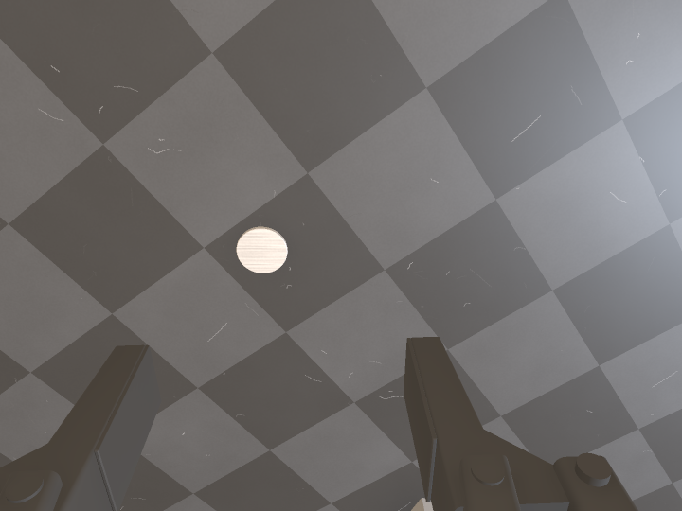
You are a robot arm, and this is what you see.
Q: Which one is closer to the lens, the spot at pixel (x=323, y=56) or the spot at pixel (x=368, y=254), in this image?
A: the spot at pixel (x=323, y=56)
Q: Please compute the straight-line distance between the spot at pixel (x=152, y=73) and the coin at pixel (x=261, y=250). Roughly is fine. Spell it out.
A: three inches
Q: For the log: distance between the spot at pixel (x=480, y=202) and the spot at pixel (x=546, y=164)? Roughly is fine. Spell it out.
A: one inch
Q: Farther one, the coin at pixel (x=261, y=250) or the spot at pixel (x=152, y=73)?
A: the coin at pixel (x=261, y=250)
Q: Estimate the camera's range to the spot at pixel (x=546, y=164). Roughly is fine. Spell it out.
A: eight inches
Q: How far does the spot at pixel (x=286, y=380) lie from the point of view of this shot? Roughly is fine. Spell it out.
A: nine inches
